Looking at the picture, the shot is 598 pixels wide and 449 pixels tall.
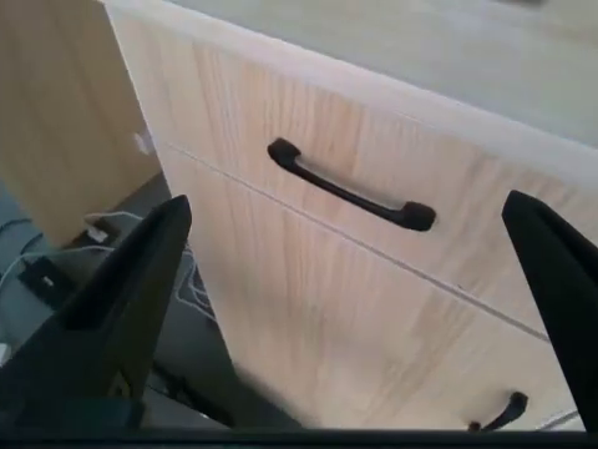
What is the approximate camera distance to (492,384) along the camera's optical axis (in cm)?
33.5

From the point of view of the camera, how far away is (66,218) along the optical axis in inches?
53.63

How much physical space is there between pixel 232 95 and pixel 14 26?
989 mm

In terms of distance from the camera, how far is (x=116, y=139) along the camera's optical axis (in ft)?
4.413

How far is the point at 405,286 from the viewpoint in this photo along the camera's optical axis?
0.306 metres

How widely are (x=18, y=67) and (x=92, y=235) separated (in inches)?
22.45

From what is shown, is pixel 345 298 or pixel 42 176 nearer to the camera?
pixel 345 298

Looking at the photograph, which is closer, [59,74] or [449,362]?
[449,362]

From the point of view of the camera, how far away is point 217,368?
44.13 inches

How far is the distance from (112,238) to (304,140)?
4.238 ft

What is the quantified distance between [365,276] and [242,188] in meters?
0.123

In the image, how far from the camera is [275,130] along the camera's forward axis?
266 millimetres

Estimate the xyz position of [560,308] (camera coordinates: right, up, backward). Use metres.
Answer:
(0.062, -0.020, -0.092)

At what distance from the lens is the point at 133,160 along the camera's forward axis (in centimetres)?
145.2

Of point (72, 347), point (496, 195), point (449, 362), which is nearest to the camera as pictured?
point (72, 347)

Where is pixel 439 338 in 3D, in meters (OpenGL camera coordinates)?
(0.116, -0.095, -0.330)

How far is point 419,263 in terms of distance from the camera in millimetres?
277

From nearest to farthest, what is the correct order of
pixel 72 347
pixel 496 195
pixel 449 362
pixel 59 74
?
pixel 72 347 < pixel 496 195 < pixel 449 362 < pixel 59 74

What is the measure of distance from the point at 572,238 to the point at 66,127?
1345 mm

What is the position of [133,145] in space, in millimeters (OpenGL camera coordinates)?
(-559, 268, -1407)

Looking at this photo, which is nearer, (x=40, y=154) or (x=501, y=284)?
(x=501, y=284)

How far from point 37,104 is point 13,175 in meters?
0.213

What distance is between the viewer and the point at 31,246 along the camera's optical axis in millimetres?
1410
